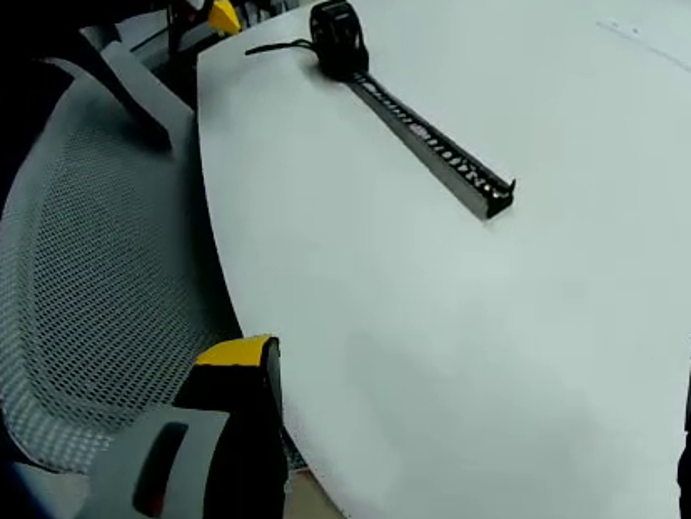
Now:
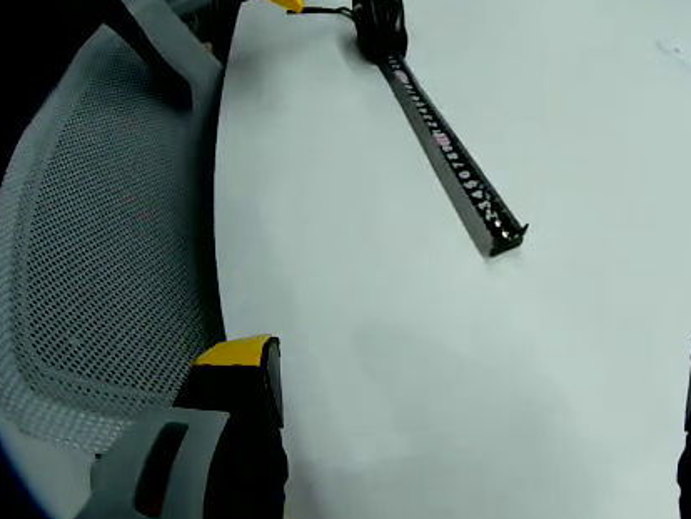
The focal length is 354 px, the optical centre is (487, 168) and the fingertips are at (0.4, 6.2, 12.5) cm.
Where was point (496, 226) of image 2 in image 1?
[486, 190]
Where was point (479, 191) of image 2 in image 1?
[464, 165]
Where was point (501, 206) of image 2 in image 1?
[487, 172]
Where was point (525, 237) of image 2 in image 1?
[514, 194]
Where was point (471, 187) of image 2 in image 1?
[456, 163]
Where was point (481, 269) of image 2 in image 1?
[478, 231]
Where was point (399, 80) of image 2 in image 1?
[368, 91]
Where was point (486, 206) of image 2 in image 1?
[473, 176]
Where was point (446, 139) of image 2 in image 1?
[423, 130]
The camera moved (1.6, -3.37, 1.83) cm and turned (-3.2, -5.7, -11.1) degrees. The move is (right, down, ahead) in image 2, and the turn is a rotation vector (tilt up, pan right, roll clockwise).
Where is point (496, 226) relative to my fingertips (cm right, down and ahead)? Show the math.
Match in image 1: (486, 190)
Lens distortion: small
Without the rotation = (486, 190) rotated by (3.2, 5.7, 11.1) degrees = (519, 173)
Shift in y = 173 − 226 = -53 px
Pixels from centre = 173 − 168 = 5 px
Depth = (focal length × move down − pixels from centre × move ahead) ÷ shift = (354 × (-3.37) − 5 × 1.83) ÷ (-53) = (-1192.98 − 9.15) ÷ (-53) = -1202.13 ÷ (-53) = 22.7 cm
Right of the camera = (x − centre x) × depth ÷ focal length = (496 − 487) × 22.7 ÷ 354 = 0.6 cm
Down from the camera = (y − centre y) × depth ÷ focal length = (226 − 168) × 22.7 ÷ 354 = 3.7 cm
Offset = (right, down, depth) − fingertips = (0.6, 3.7, 22.7) − (0.4, 6.2, 12.5) = (0.2, -2.5, 10.2) cm
If I closed now, would that point be between the fingertips? no
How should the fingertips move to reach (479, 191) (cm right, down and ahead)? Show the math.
Match in image 1: (464, 165)
Lens distortion: small
Without the rotation = (464, 165) rotated by (3.2, 5.7, 11.1) degrees = (502, 144)
Shift in y = 144 − 191 = -47 px
Pixels from centre = 144 − 168 = -24 px
Depth = (focal length × move down − pixels from centre × move ahead) ÷ shift = (354 × (-3.37) − (-24) × 1.83) ÷ (-47) = (-1192.98 − (-43.92)) ÷ (-47) = -1149.06 ÷ (-47) = 24.4 cm
Right of the camera = (x − centre x) × depth ÷ focal length = (479 − 487) × 24.4 ÷ 354 = -0.6 cm
Down from the camera = (y − centre y) × depth ÷ focal length = (191 − 168) × 24.4 ÷ 354 = 1.6 cm
Offset = (right, down, depth) − fingertips = (-0.6, 1.6, 24.4) − (0.4, 6.2, 12.5) = (-1.0, -4.6, 11.9) cm
If I closed now, would that point be between the fingertips? no
